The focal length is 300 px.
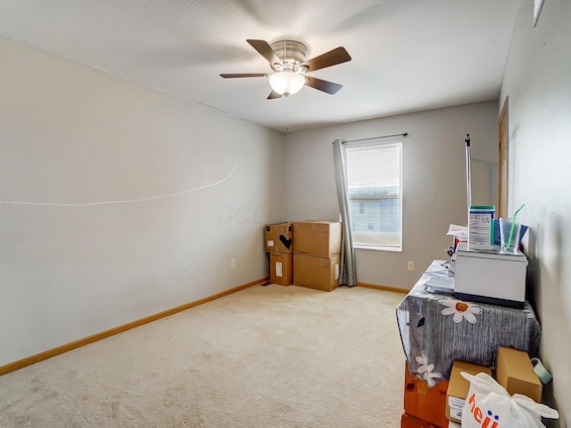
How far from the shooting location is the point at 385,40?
2.12 meters

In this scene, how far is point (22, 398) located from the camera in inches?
69.3

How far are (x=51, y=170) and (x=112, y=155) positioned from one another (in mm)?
491

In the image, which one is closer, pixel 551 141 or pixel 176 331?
pixel 551 141

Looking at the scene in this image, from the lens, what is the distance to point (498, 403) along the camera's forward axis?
88 cm

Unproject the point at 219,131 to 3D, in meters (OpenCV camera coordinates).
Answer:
(-0.82, -1.03, 3.70)

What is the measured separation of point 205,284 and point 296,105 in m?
2.37

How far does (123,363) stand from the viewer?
84.4 inches

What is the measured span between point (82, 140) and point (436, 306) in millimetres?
2777

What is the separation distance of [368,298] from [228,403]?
2.36 meters

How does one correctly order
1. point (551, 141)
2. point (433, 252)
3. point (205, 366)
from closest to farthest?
point (551, 141) < point (205, 366) < point (433, 252)

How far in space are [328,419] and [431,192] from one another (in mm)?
2943

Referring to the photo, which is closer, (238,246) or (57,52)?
(57,52)

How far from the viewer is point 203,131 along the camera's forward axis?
349 cm

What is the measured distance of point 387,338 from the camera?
100 inches

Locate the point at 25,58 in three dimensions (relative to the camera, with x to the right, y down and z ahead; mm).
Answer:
(-1873, -1125, 2110)

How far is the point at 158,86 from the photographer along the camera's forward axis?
2913 mm

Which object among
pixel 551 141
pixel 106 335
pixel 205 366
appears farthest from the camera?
pixel 106 335

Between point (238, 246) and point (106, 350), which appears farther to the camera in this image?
point (238, 246)

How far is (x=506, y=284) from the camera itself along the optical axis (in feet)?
4.09

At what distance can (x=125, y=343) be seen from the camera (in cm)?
246

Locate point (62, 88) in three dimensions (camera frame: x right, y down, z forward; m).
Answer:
(-1.75, -0.98, 2.30)

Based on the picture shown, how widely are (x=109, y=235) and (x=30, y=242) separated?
0.56m
